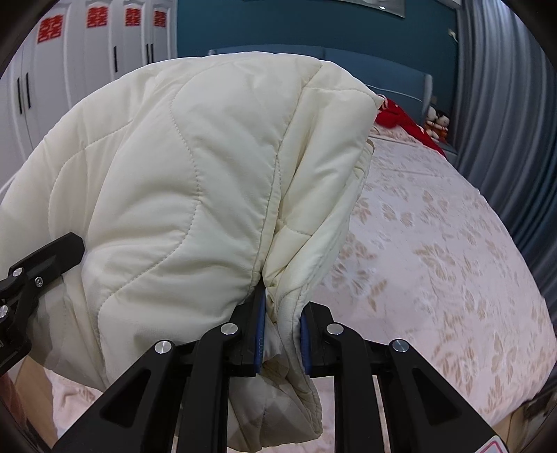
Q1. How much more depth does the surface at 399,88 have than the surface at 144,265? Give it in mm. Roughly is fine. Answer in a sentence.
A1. My estimate is 1224 mm.

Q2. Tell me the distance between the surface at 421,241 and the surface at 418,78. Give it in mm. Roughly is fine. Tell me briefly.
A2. Roughly 1769 mm in a straight line.

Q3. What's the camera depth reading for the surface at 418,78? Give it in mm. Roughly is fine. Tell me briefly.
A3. 1232 mm, roughly.

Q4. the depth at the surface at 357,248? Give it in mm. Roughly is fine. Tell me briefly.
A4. 497 mm, roughly.

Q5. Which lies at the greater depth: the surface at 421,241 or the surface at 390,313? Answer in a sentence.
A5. It would be the surface at 421,241.

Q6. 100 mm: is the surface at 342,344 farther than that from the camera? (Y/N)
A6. N

